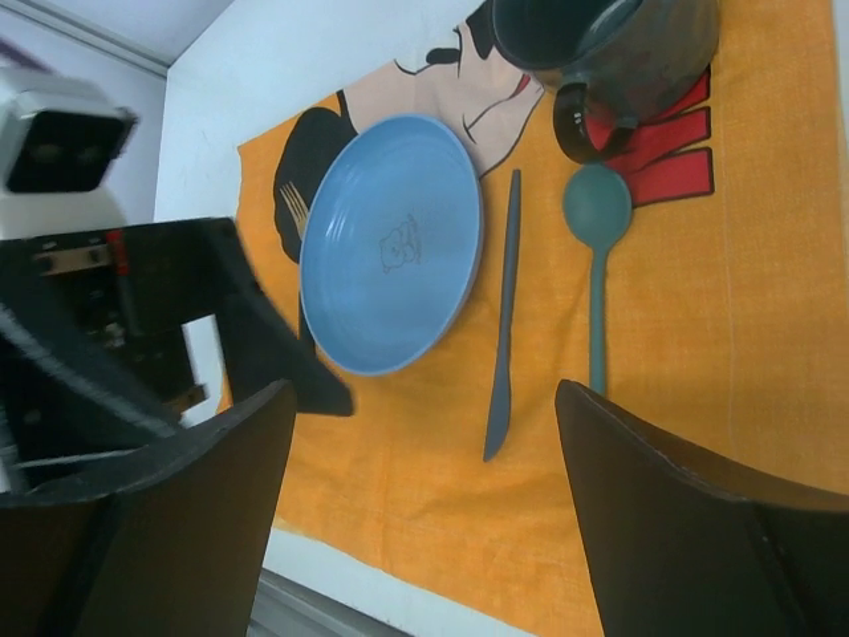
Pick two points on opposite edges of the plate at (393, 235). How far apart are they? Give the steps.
Actual size ≈ 19.4 cm
Edge pixels: (362, 375), (422, 115)
Apparent size = √((422 − 362)² + (375 − 115)²) = 267 px
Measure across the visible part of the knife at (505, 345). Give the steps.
Actual size ≈ 16.8 cm
Edge pixels: (494, 455), (521, 191)
Apparent size = √((521 − 494)² + (455 − 191)²) = 265 px
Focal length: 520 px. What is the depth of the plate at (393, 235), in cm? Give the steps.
Depth = focal length × actual size / apparent size = 520 × 19.4 / 267 = 37.8 cm
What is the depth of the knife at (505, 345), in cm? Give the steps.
Depth = focal length × actual size / apparent size = 520 × 16.8 / 265 = 33.0 cm
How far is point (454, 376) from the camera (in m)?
0.355
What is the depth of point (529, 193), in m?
0.325
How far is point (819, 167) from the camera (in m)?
0.227
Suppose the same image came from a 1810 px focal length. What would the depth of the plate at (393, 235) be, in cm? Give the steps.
Depth = focal length × actual size / apparent size = 1810 × 19.4 / 267 = 131.5 cm
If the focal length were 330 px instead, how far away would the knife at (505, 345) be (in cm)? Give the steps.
Depth = focal length × actual size / apparent size = 330 × 16.8 / 265 = 20.9 cm
